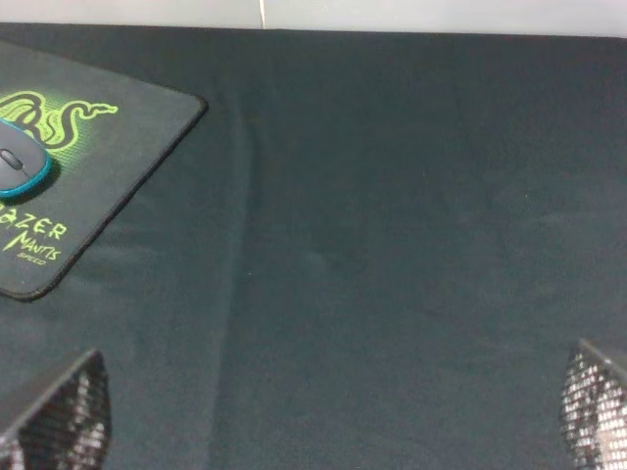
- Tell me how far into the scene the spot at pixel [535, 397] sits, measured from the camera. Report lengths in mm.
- About 369 mm.
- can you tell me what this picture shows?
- a dark cloth-covered surface with part of a razer mouse pad and a blue-edged computer mouse on the left, and two textured gripper fingers at the bottom corners.
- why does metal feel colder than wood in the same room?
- metal conducts heat away from your hand faster than wood does.
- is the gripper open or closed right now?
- it's open
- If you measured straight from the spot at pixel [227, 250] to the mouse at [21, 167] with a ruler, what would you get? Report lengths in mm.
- About 181 mm.
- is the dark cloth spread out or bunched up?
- spread out, with slight creases
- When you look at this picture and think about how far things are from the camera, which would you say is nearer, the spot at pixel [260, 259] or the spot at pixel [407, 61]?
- The spot at pixel [260, 259].
